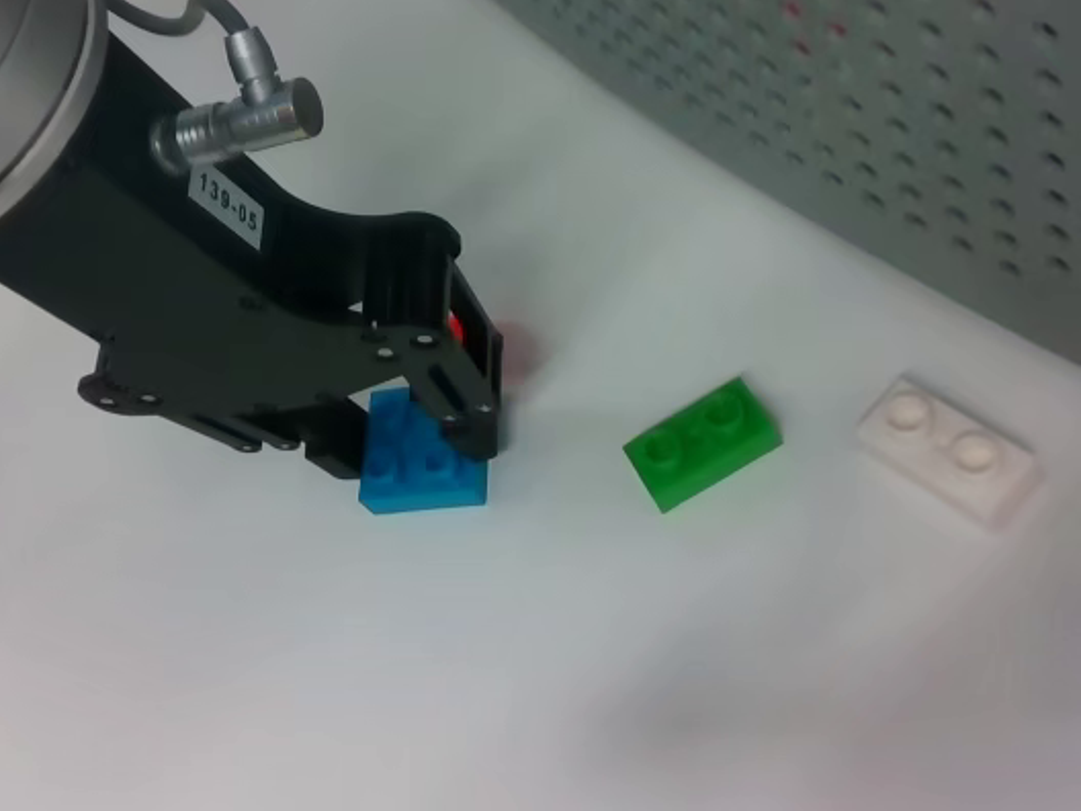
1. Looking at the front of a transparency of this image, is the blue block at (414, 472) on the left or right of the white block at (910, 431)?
Left
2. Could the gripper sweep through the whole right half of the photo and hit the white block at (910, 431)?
Yes
